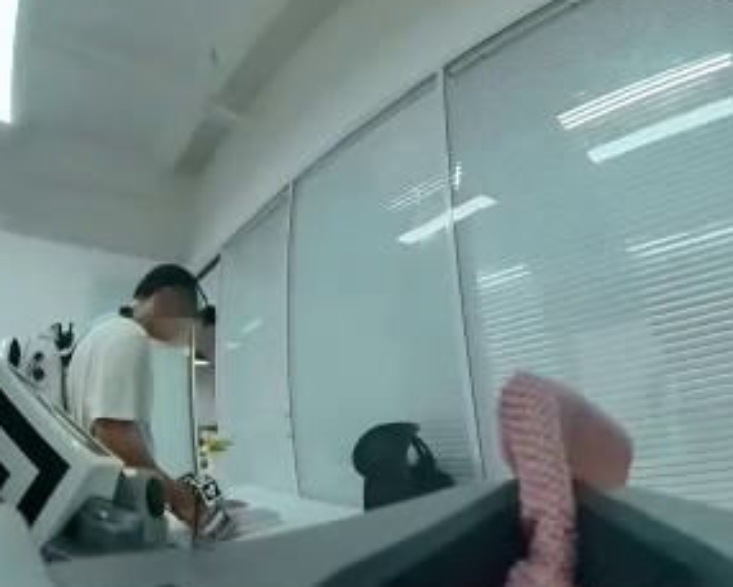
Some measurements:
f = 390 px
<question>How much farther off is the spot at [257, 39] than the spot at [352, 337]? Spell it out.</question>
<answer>three feet</answer>
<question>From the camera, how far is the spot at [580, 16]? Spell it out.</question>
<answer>three feet</answer>
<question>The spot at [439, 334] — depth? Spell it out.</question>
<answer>four feet</answer>
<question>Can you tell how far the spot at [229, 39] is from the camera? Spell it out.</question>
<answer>eight feet</answer>
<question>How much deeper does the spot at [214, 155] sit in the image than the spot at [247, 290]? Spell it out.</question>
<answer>four feet</answer>
